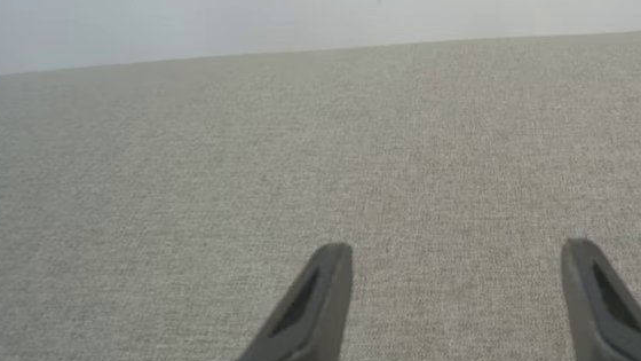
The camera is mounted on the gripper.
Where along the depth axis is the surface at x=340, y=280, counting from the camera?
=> 4.0 in
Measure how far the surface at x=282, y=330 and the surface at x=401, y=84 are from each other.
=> 11.1 in
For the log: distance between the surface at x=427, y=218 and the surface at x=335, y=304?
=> 5.7 in
